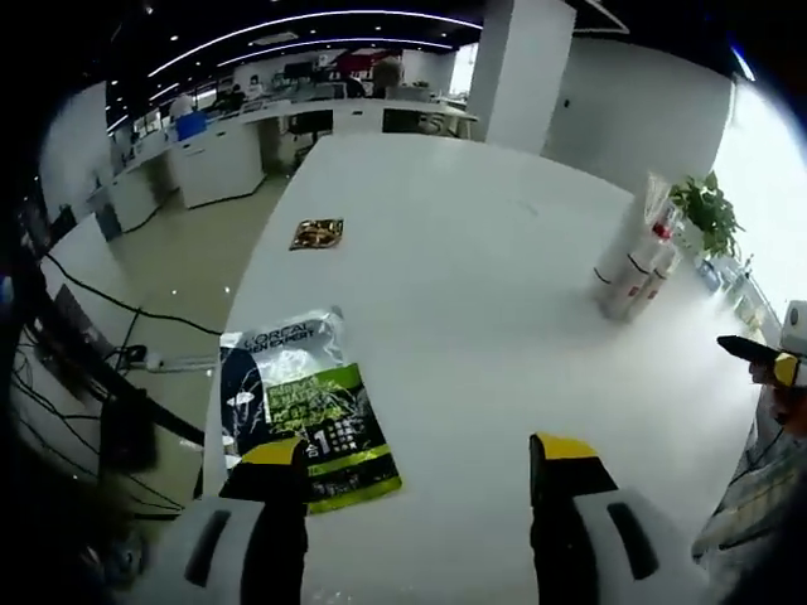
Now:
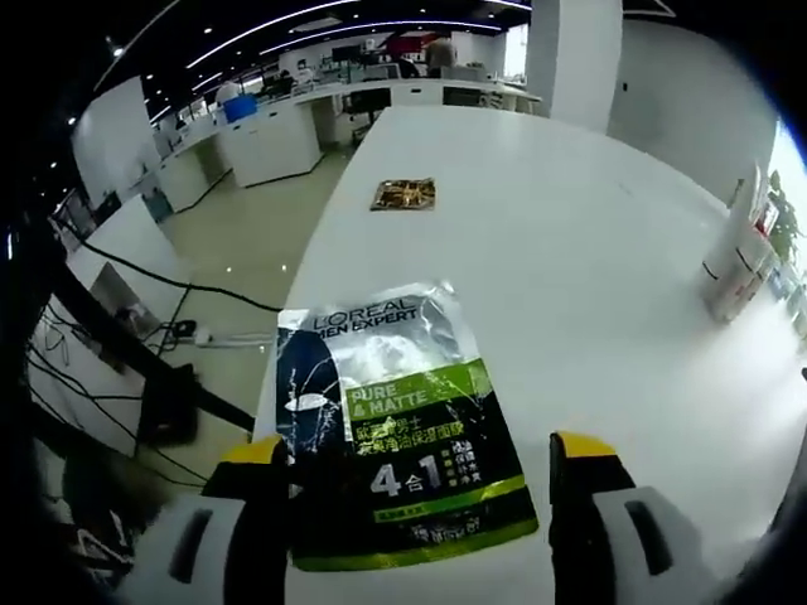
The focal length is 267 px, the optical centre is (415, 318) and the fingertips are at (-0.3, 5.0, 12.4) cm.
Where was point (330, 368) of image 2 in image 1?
[256, 374]
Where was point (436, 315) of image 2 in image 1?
[327, 334]
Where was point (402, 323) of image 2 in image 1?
[304, 340]
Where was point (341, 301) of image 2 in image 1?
[264, 326]
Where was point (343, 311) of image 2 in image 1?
[265, 333]
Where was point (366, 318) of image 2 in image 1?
[280, 337]
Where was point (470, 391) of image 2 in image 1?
[347, 386]
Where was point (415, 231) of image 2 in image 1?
[323, 265]
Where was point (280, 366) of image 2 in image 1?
[223, 374]
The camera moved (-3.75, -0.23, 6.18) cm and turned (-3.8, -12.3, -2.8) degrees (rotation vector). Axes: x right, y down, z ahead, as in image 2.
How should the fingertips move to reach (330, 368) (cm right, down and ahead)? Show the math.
In image 1: (256, 374)
Lens distortion: too large to triangulate
Estimated depth: about 14.1 cm
Right of the camera: about -4.7 cm
Down from the camera: about 2.8 cm
Offset = (right, down, depth) - fingertips = (-4.7, 2.8, 14.1) - (-0.3, 5.0, 12.4) = (-4.4, -2.2, 1.7) cm
Between the fingers? no
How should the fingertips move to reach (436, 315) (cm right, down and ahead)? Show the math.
In image 1: (327, 334)
Lens distortion: too large to triangulate
Estimated depth: about 16.1 cm
Right of the camera = (x - centre x) * depth / focal length = (436 - 415) * 16.1 / 267 = 1.3 cm
Down from the camera = (y - centre y) * depth / focal length = (315 - 318) * 16.1 / 267 = -0.2 cm
Offset = (right, down, depth) - fingertips = (1.3, -0.2, 16.1) - (-0.3, 5.0, 12.4) = (1.6, -5.2, 3.7) cm
Between the fingers? no
